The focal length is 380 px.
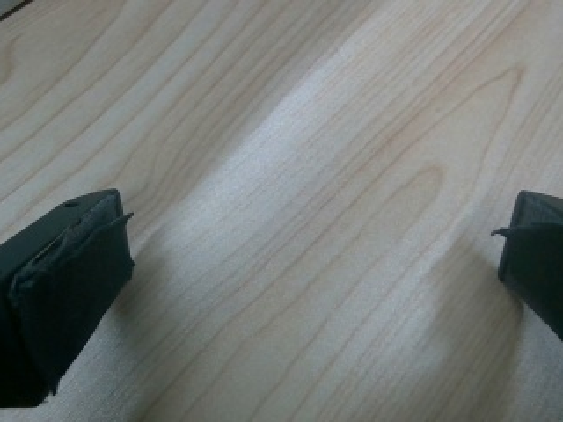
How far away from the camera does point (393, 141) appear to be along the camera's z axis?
112 millimetres

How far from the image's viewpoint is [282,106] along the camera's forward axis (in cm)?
11.6

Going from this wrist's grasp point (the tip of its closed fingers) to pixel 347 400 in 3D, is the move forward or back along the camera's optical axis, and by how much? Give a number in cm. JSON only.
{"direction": "back", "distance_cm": 2.4}

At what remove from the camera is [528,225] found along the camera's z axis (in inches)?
3.09

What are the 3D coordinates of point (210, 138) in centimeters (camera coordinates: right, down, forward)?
(-2.1, -2.1, 11.2)

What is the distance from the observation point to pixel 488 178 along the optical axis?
107 mm

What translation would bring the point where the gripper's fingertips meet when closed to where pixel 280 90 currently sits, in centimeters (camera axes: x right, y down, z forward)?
(-1.1, -3.9, 0.7)

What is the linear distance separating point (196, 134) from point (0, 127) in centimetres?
5.8

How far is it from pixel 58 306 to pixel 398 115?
3.92 inches

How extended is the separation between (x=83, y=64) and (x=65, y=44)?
1.1cm

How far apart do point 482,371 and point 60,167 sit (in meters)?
0.123

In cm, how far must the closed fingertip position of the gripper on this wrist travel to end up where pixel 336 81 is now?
4.4

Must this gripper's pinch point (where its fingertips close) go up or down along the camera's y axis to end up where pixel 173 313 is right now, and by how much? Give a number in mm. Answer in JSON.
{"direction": "down", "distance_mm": 23}

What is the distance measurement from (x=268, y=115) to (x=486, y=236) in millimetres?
70

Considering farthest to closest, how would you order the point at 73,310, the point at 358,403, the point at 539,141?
1. the point at 539,141
2. the point at 358,403
3. the point at 73,310

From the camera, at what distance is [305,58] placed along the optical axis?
0.403ft

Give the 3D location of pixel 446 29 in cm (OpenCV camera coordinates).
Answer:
(5.6, -6.2, 12.8)

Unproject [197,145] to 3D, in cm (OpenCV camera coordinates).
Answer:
(-2.4, -1.9, 11.1)

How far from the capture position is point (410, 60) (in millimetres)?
123

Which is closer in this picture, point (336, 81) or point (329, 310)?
point (329, 310)

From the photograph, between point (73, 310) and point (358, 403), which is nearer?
point (73, 310)

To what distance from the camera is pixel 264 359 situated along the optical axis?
0.296 feet

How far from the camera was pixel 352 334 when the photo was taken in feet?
0.302

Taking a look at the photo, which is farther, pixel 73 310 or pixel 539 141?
pixel 539 141

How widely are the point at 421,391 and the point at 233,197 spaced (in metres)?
0.067

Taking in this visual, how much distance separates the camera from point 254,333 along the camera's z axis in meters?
0.092

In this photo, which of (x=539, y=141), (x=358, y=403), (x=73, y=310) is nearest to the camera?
(x=73, y=310)
